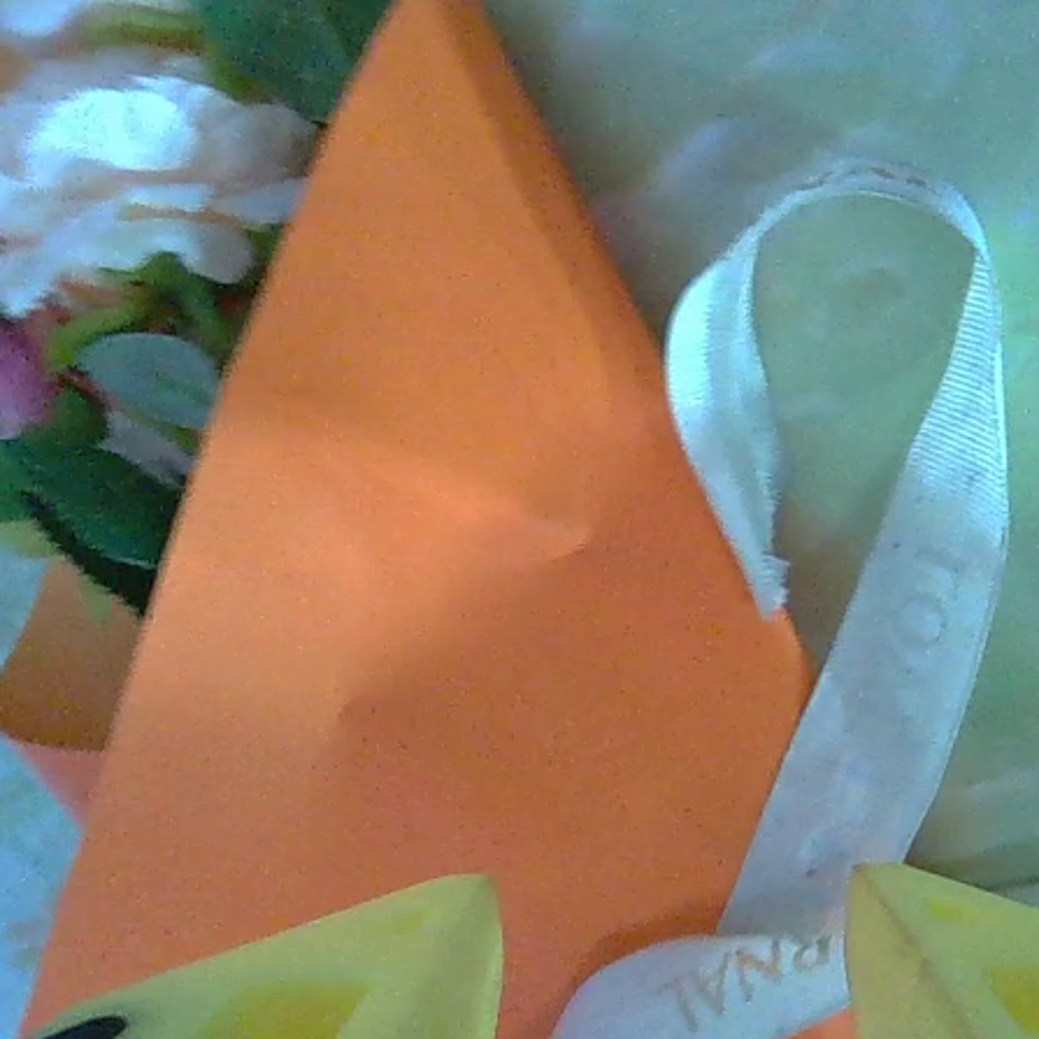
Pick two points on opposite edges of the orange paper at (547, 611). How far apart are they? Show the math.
True size ≈ 11.4 cm
Edges: (190, 492), (803, 696)
Size in pixels = √((803 - 190)² + (696 - 492)²) = 646 px
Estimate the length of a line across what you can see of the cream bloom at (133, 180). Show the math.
True size ≈ 3.8 cm
Edges: (113, 49), (146, 258)
Size in pixels = √((146 - 113)² + (258 - 49)²) = 212 px
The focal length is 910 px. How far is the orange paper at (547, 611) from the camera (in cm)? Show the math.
Depth = focal length × true size / size in pixels = 910 × 11.4 / 646 = 16.1 cm
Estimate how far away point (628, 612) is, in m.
0.163
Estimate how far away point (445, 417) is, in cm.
15.5
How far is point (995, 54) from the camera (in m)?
0.129
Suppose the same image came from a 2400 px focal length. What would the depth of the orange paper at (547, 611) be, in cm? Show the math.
Depth = focal length × true size / size in pixels = 2400 × 11.4 / 646 = 42.4 cm
